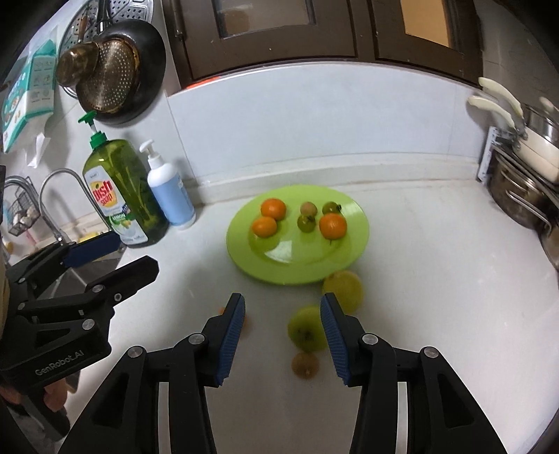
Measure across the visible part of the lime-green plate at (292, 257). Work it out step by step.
True span ≈ 21.9 cm
Edge pixels: (226, 234), (368, 234)
Span in pixels = 368 − 226 = 142 px
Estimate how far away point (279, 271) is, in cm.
28.1
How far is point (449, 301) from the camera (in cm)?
21.5
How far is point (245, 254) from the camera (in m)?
0.31
